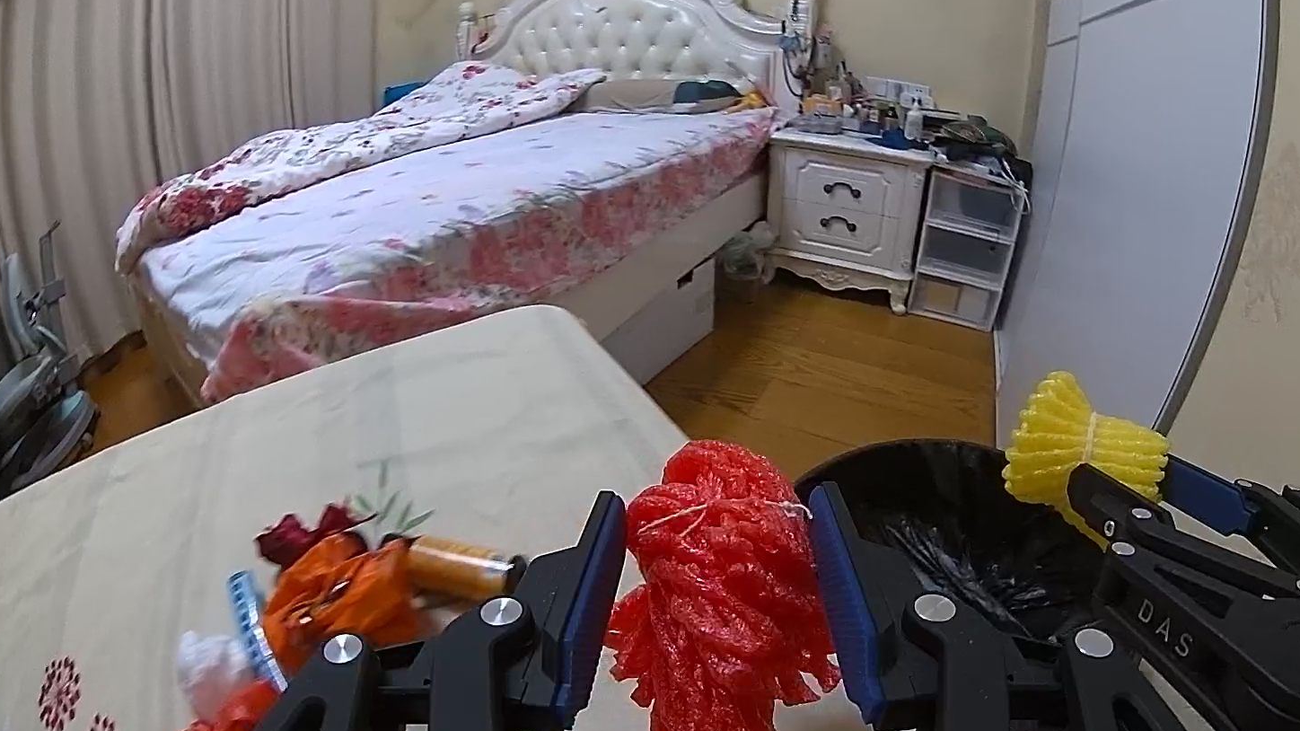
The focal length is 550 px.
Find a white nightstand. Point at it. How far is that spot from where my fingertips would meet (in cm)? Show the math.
Where the fingertips would meet: pixel (716, 513), depth ~ 13.1 cm
White nightstand: pixel (845, 201), depth ~ 169.5 cm
Ahead = object depth - fingertip depth = 169.5 - 13.1 = 156.4 cm
Right of the fingertips ~ 41.5 cm
Down from the fingertips ~ -57.9 cm
Straight-line distance = sqrt(ahead**2 + right**2 + down**2) = sqrt(156.4**2 + 41.5**2 + (-57.9)**2) = 171.9 cm
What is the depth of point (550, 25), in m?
2.10
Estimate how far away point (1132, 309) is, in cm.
54.2
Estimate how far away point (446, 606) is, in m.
0.20
